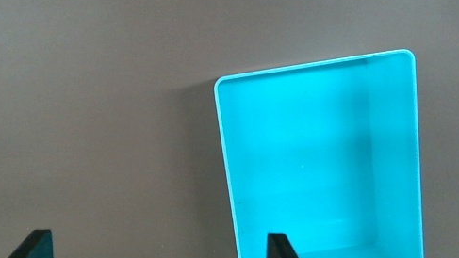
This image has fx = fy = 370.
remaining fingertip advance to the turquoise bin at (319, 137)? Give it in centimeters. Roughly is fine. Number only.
38
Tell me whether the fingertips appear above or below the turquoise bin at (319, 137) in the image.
below
